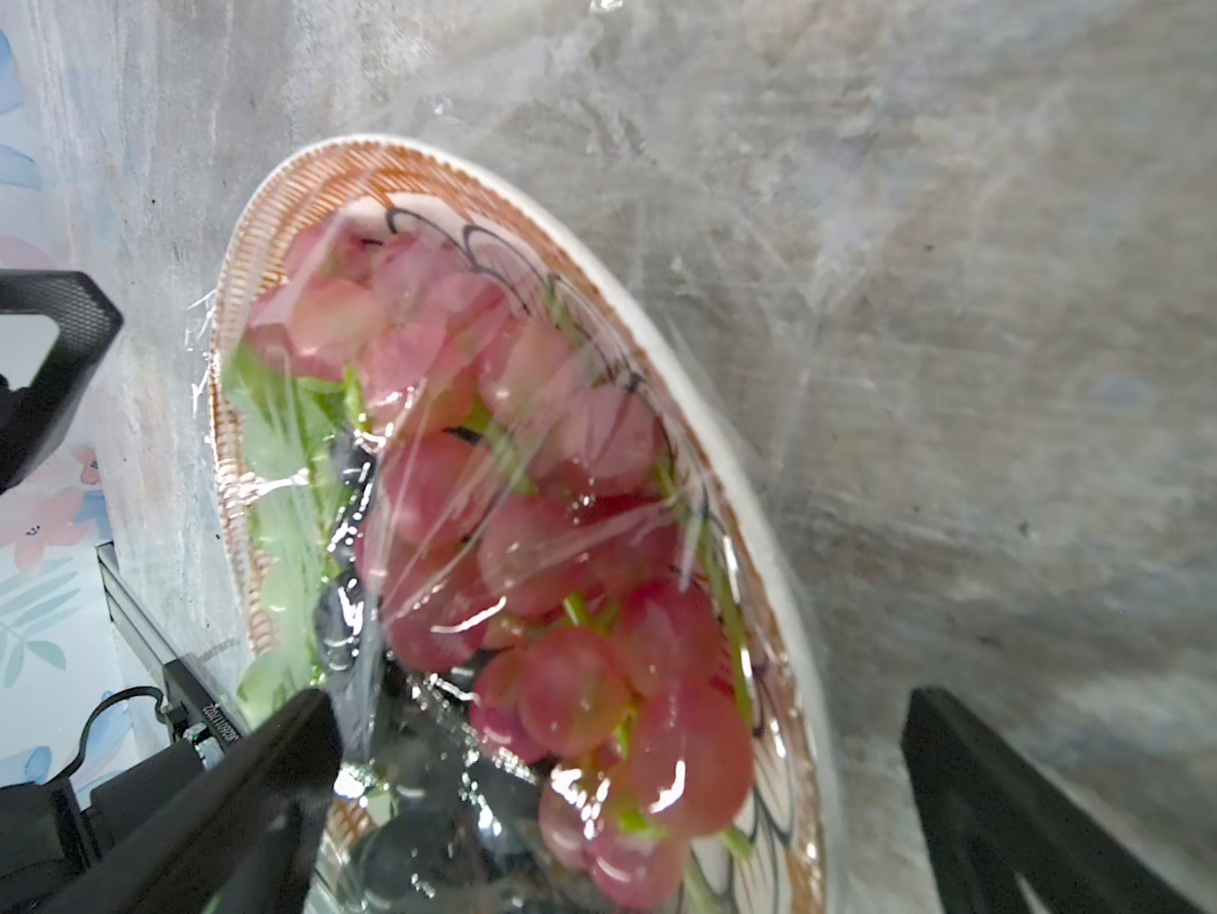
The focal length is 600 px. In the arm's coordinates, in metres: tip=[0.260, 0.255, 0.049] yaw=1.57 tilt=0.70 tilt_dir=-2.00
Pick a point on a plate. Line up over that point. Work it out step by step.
Plate: at (334, 164)
Where the gripper would land: (752, 609)
Error right in the image ≈ -0.081 m
Error up in the image ≈ 0.085 m
Image right, in the arm's axes = (cos(yaw), sin(yaw)) = (cos(1.57), sin(1.57)) = (0.001, 1.000)
Image up, in the arm's axes = (-sin(yaw), cos(yaw)) = (-1.000, 0.001)
Move = error right × image right + error up × image up = -0.081 × (0.001, 1.000) + 0.085 × (-1.000, 0.001) = (-0.085, -0.081) m
New position = tip + move = (0.260, 0.255) + (-0.085, -0.081) = (0.175, 0.174) m
Distance to move = √((-0.085)² + (-0.081)²) = 0.117 m
Already lined up (within 0.02 m)? 0.117 ≥ 0.02, so no
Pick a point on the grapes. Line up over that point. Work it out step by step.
Grapes: at (454, 485)
Where the gripper would land: (752, 609)
Error right in the image ≈ -0.036 m
Error up in the image ≈ 0.031 m
Image right, in the arm's axes = (cos(yaw), sin(yaw)) = (cos(1.57), sin(1.57)) = (0.001, 1.000)
Image up, in the arm's axes = (-sin(yaw), cos(yaw)) = (-1.000, 0.001)
Move = error right × image right + error up × image up = -0.036 × (0.001, 1.000) + 0.031 × (-1.000, 0.001) = (-0.031, -0.036) m
New position = tip + move = (0.260, 0.255) + (-0.031, -0.036) = (0.229, 0.219) m
Distance to move = √((-0.031)² + (-0.036)²) = 0.048 m
Already lined up (within 0.02 m)? 0.048 ≥ 0.02, so no
